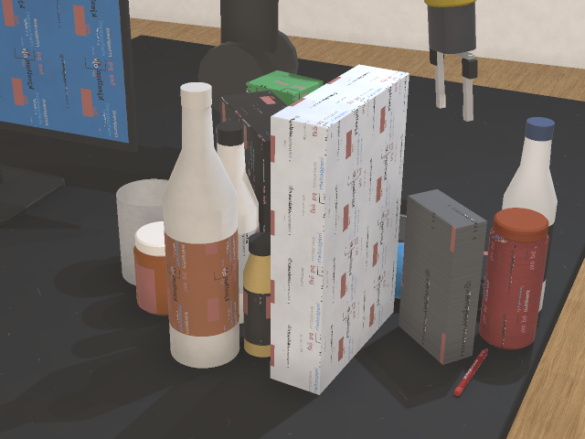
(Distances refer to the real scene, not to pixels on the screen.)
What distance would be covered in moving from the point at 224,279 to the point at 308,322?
0.101m

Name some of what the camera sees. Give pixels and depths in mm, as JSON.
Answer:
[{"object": "box", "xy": [335, 221], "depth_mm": 920}, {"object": "pen", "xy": [471, 372], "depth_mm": 1014}]

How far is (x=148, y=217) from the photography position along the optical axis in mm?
1135

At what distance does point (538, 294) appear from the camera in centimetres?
103.8

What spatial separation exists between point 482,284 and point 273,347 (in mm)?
277

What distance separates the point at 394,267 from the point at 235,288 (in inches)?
7.79

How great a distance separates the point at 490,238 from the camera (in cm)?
102.9

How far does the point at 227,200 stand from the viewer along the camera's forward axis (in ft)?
3.144

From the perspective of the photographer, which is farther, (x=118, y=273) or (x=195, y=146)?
(x=118, y=273)

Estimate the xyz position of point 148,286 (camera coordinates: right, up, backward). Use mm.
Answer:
(-165, -77, -1100)

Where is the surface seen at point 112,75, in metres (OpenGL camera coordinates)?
(-0.230, 0.185, -1.234)

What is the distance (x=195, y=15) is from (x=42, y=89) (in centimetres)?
359.7

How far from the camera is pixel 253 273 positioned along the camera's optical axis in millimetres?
1007

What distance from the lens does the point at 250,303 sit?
40.21 inches

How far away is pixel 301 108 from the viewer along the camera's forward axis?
2.958ft

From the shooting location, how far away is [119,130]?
1.266m

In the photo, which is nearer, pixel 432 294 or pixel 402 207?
pixel 432 294

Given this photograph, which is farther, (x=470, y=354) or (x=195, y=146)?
(x=470, y=354)
